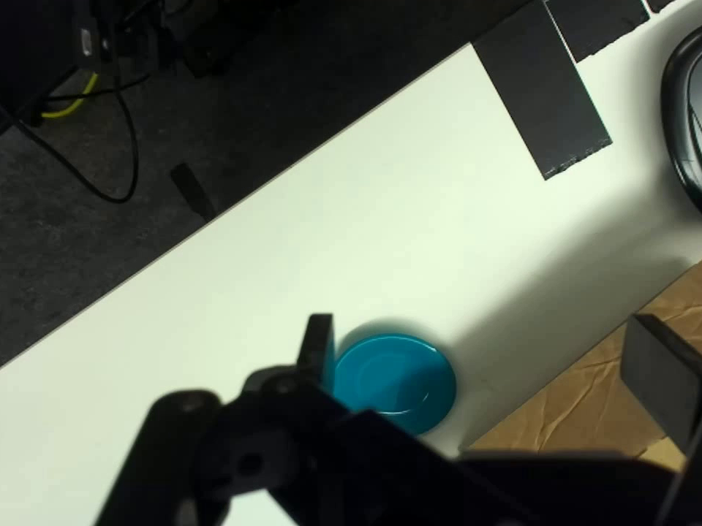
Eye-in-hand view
Operator: Need depth of the teal plate at [399, 377] from the camera.
A) 1703 mm
B) 854 mm
C) 428 mm
D) 214 mm
Robot: C
Operator: Distance of the tabletop at [377, 211] from the lens?
A) 1120 mm
B) 389 mm
C) 660 mm
D) 1898 mm
Robot: B
Operator: Tell me the distance between the camera and the surface at [29, 161].
A) 679 mm
B) 1333 mm
Robot: B
Operator: Answer this for the image: the surface at [668, 416] closer to the camera than the surface at [93, 336]?
A) No
B) Yes
Robot: B
Operator: How far does the camera sit from the surface at [320, 283]?
A) 940 mm
B) 274 mm
C) 623 mm
D) 414 mm
Robot: D
